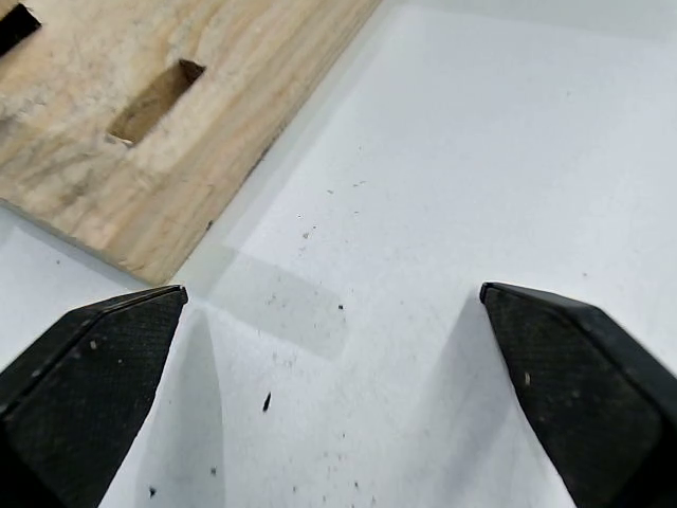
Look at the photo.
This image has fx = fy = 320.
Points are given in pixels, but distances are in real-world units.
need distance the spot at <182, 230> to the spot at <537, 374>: 11.6 centimeters
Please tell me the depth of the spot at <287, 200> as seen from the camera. 12.4 centimeters
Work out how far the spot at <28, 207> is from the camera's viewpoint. 10.3 centimeters
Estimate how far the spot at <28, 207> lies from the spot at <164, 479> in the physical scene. 9.6 centimeters
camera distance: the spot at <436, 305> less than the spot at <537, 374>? No
